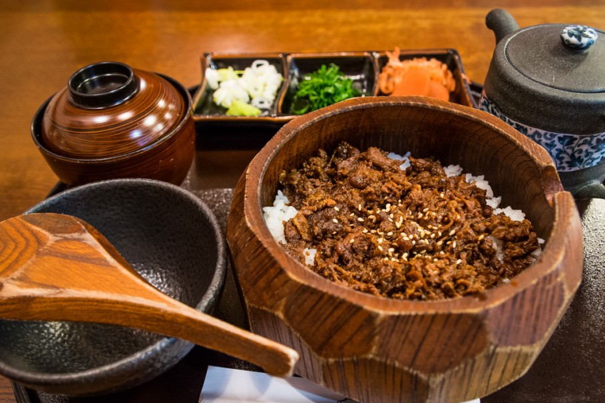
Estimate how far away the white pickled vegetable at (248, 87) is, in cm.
55.8
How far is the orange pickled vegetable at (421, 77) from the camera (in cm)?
54.7
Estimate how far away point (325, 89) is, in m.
0.550
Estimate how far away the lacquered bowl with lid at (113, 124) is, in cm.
40.5
